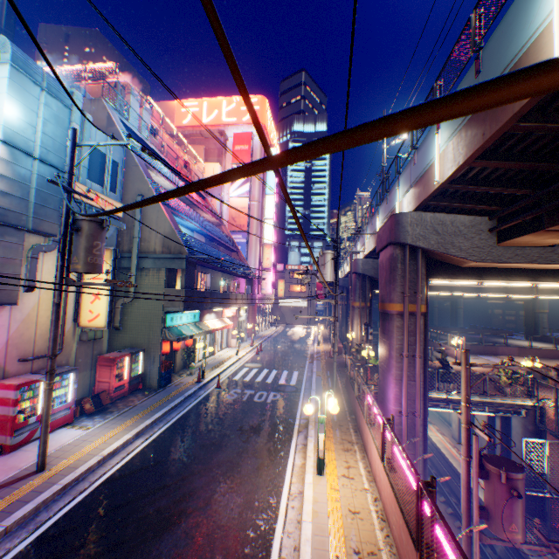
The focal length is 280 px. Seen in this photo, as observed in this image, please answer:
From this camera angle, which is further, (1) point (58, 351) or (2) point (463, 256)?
(2) point (463, 256)

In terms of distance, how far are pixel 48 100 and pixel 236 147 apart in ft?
98.2

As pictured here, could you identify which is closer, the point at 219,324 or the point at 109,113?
the point at 109,113

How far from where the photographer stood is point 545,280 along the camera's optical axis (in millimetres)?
12961

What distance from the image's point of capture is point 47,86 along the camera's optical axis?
9852 millimetres

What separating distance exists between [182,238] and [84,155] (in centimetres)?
589

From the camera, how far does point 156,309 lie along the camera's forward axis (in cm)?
1541

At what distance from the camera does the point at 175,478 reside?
8086 millimetres

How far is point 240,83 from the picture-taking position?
1223 millimetres

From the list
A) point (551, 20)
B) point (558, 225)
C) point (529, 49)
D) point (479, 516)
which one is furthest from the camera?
point (558, 225)

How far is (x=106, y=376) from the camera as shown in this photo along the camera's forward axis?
512 inches

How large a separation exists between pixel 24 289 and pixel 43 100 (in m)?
6.67

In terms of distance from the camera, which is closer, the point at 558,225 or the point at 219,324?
the point at 558,225

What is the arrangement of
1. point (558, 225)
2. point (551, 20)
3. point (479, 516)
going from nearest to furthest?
point (551, 20) < point (479, 516) < point (558, 225)

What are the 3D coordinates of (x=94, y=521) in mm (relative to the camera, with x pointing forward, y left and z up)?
(6438, 4255, -5583)

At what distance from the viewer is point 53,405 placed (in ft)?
33.3

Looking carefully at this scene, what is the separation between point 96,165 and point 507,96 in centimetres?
1590

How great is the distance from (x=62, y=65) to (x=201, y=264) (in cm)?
6264

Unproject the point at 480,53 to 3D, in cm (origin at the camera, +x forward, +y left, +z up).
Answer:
(742, -534, 599)

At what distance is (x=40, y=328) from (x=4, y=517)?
6.07m

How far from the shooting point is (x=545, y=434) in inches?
588

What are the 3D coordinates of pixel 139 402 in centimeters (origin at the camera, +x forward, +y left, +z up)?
(1306, 655, -574)

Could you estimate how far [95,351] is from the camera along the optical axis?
42.6ft
